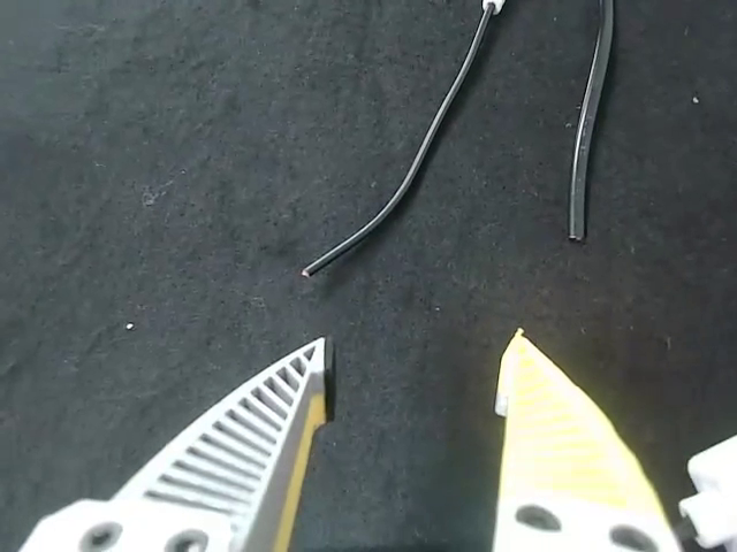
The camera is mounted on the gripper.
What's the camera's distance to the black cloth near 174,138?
Around 8.5 inches.
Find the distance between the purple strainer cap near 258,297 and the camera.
I'd need a view that shows the purple strainer cap, and this one doesn't.
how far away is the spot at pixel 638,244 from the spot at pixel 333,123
Around 4.6 inches.
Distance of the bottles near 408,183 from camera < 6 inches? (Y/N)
I don't see any bottles in this image.
